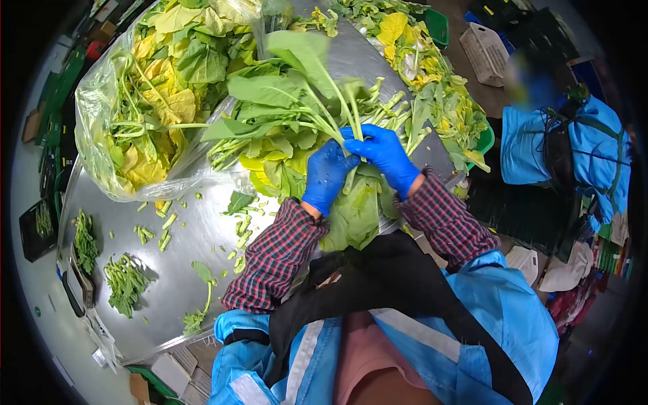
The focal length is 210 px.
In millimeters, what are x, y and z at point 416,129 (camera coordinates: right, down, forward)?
(225, -200, 470)

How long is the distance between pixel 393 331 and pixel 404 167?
228 millimetres

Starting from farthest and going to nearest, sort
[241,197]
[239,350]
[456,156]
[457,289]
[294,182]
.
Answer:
1. [456,156]
2. [241,197]
3. [294,182]
4. [457,289]
5. [239,350]

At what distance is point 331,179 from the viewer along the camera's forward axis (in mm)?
319

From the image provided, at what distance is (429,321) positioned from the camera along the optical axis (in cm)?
16.6

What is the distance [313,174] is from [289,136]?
13.3 centimetres

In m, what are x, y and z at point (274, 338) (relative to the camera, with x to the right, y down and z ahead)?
(-0.062, 0.150, 0.200)

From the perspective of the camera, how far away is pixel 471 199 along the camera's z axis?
4.508 feet

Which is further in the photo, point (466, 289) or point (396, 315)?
point (466, 289)

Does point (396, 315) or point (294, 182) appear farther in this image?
point (294, 182)

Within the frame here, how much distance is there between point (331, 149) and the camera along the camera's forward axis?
324mm

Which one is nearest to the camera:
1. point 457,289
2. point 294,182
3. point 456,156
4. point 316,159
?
point 457,289

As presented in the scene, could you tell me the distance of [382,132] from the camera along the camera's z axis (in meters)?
0.306

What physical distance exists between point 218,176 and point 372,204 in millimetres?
365

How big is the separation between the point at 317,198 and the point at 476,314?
0.882 feet

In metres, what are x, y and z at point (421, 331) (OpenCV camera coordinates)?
(0.079, 0.105, 0.141)

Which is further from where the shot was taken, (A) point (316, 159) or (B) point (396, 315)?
(A) point (316, 159)

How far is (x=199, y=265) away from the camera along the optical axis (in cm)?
52.9

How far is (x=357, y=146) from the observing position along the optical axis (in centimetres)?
30.6

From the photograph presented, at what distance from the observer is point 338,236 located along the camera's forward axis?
18.22 inches

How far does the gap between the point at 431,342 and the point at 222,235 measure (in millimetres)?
556

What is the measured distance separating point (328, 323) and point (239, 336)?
0.454 ft

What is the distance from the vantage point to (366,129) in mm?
315
